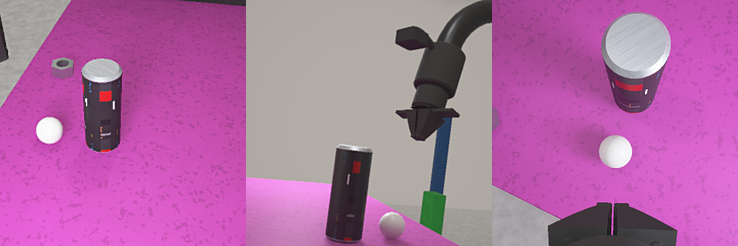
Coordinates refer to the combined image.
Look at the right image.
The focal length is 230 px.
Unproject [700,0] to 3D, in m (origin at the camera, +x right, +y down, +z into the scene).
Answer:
(0.114, -0.162, 0.326)

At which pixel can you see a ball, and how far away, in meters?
(615,151), 0.259 meters

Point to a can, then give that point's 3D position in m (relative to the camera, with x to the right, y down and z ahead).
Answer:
[635, 59], at (0.015, -0.047, 0.177)

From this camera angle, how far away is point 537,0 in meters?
0.344

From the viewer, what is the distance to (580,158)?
0.987ft

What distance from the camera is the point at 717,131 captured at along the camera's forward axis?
295 millimetres

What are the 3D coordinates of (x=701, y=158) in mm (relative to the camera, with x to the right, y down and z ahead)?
(107, 45, 290)

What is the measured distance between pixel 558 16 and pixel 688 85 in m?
0.203

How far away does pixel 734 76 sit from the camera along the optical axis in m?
0.305

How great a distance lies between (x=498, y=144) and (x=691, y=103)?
0.262 metres

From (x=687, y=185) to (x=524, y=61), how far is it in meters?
0.274

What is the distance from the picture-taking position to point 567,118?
0.311 metres

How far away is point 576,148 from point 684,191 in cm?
14.7

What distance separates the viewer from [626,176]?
29.3 cm

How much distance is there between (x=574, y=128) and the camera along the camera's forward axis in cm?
30.8

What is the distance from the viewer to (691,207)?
28.1 centimetres
